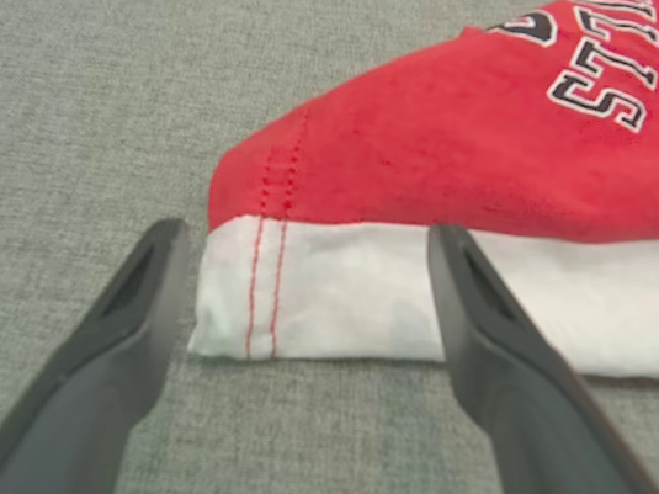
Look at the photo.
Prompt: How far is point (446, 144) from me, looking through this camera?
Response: It's about 12.1cm away.

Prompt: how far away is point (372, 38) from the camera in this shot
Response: Maybe 19.2cm.

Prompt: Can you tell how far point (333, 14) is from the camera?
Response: That's 19.8cm.

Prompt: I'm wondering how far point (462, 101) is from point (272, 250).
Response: That's roughly 5.0cm.

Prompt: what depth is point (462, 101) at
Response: Estimated at 12.4cm.

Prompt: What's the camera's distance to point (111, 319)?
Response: 8.0cm, roughly.

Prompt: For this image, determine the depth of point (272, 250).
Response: Maybe 11.5cm.

